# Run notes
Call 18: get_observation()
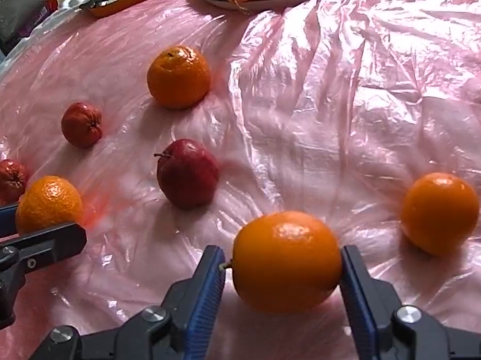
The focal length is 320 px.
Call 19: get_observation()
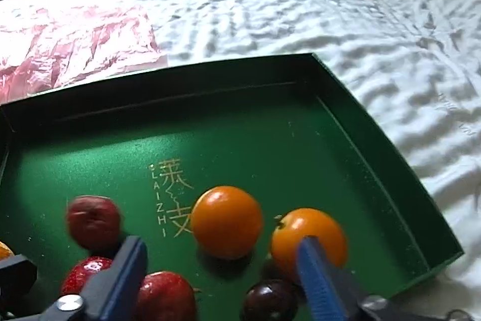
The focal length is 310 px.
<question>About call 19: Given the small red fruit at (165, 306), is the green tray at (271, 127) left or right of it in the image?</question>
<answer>Right</answer>
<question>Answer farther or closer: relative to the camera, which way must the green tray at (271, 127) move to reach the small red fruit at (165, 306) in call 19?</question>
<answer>Closer</answer>
